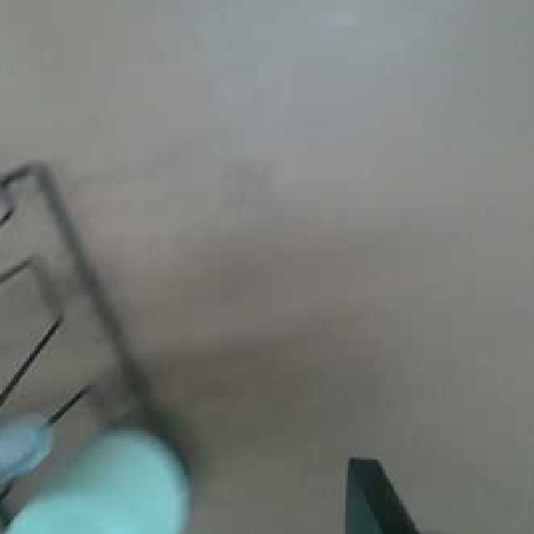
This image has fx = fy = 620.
Operator: If you pull the rack at [15, 323] toward the centre of the photo, on which side of it are you, left or right? Return JSON.
Robot: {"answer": "right"}
Operator: After a vertical flip (top swapped with bottom), which half of the image would the mint cup at [95, 523] be in, left or right? Return JSON.
Robot: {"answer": "left"}
